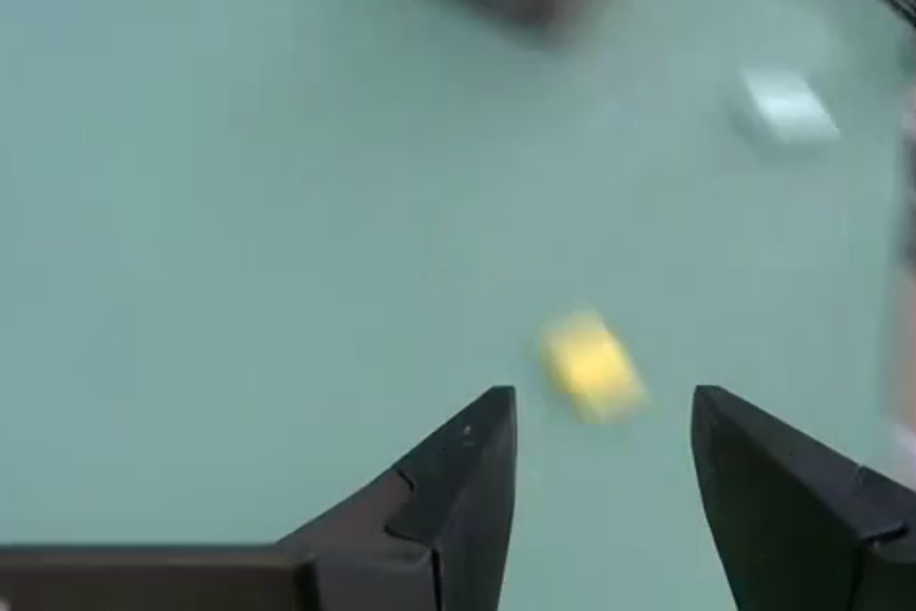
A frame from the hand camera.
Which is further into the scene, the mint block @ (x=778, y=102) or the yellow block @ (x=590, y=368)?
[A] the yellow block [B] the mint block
[B]
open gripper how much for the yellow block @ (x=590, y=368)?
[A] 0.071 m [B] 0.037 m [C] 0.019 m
[B]
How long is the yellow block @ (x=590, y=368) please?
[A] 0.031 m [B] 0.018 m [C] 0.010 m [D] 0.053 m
[D]
